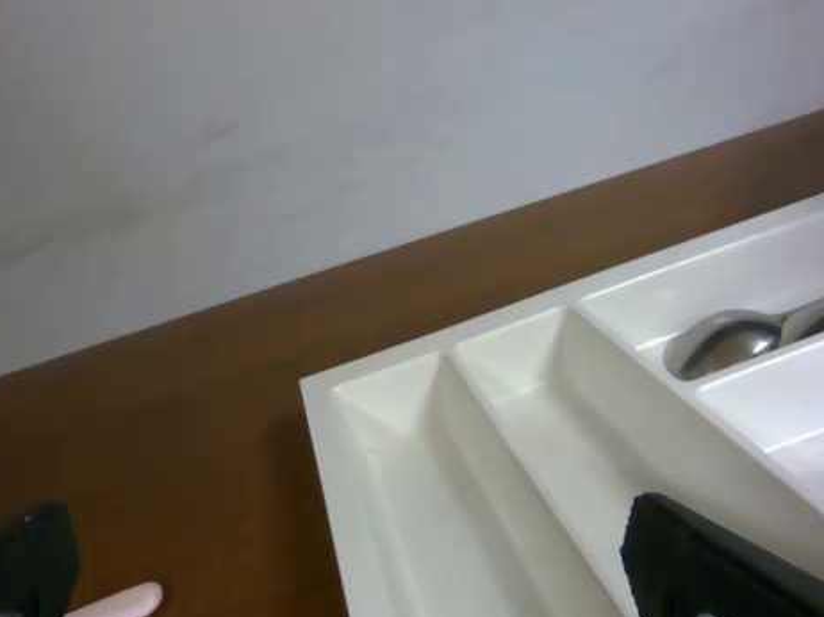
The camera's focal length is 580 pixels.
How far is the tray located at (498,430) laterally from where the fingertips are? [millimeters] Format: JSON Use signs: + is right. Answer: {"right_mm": 74}
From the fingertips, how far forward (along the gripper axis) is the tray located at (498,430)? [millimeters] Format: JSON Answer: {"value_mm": 173}
